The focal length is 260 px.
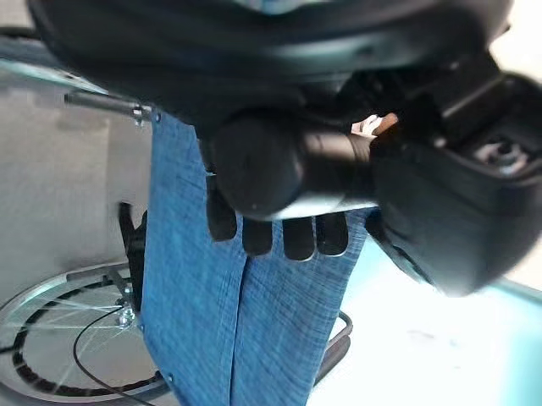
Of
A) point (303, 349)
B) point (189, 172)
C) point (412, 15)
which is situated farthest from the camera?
point (189, 172)

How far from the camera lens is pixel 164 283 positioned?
34.6 centimetres

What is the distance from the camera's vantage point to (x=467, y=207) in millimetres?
57

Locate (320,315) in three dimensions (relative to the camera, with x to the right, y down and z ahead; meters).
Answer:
(0.028, 0.079, 0.193)

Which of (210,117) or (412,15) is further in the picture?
(210,117)

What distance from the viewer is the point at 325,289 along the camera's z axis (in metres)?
0.189

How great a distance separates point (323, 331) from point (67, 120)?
81.6 centimetres

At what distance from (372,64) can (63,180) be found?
879mm

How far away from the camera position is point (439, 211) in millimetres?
62

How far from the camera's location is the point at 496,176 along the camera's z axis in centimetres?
5.1

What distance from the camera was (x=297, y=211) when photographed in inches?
2.59

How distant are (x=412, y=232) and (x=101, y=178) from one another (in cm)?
88.8

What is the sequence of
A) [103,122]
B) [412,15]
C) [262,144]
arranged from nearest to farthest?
[412,15] → [262,144] → [103,122]

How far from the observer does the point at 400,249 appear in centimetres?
8.4

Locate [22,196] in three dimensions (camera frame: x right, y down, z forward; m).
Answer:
(-0.646, -0.034, 0.621)

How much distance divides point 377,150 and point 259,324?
8.27 inches

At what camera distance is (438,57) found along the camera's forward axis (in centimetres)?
4.7

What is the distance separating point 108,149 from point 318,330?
2.643ft

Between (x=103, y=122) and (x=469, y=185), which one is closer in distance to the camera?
(x=469, y=185)

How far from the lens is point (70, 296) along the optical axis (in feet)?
2.486

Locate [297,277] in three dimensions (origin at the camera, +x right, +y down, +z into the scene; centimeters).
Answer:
(1.1, 5.4, 20.4)

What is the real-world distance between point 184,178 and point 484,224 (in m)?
0.288

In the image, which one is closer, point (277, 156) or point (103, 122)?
point (277, 156)
